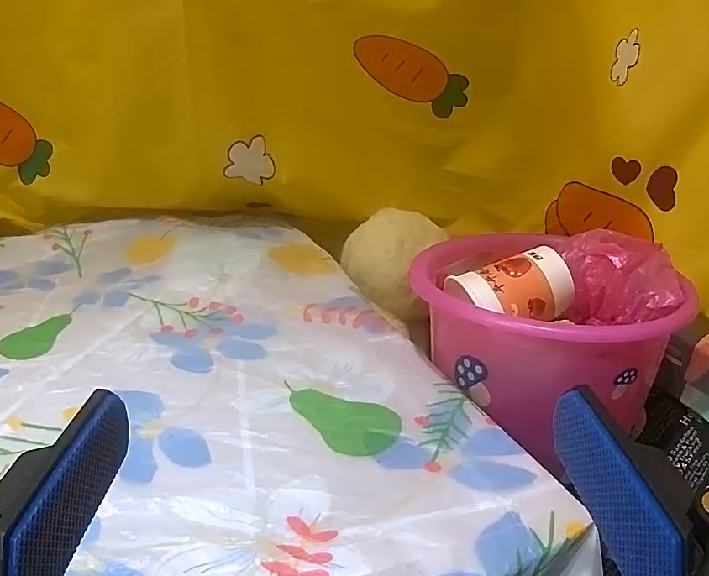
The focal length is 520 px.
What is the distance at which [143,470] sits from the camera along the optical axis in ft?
0.929

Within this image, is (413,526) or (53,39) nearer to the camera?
(413,526)

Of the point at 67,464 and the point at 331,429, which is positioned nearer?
the point at 67,464

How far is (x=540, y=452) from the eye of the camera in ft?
1.161

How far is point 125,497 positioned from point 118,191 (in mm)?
450

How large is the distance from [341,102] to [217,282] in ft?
1.013

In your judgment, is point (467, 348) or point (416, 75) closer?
point (467, 348)

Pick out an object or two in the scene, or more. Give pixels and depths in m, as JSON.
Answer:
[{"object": "pink bin", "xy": [544, 369], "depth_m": 0.323}, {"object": "paper cup", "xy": [511, 285], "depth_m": 0.351}, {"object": "crumpled pink bag", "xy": [624, 280], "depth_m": 0.343}]

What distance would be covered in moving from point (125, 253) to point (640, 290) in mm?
534

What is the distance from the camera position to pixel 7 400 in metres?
0.321

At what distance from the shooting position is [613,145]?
0.529 metres

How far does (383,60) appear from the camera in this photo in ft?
2.142

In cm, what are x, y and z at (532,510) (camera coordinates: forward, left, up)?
(27.0, -10.3, -13.0)

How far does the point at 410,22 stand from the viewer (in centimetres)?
62.6

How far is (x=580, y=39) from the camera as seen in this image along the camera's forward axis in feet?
1.835

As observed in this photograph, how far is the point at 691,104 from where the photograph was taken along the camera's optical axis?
1.426 feet

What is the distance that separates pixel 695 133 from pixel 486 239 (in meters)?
0.263

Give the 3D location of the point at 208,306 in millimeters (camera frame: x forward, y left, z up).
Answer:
(477, 137, -19)
